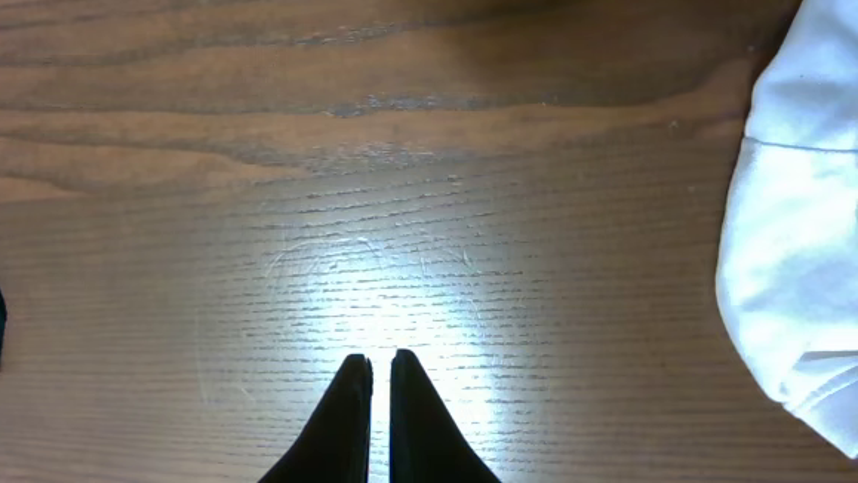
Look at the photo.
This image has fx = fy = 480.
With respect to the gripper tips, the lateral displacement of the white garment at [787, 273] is 13.4 centimeters to the right.
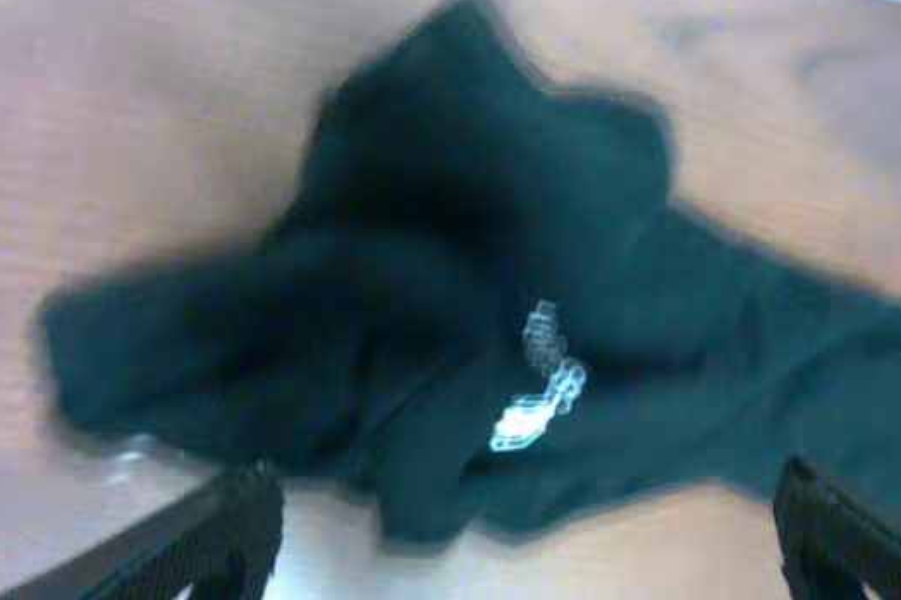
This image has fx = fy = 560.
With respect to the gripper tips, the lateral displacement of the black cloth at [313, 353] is 7.8 centimeters to the left.
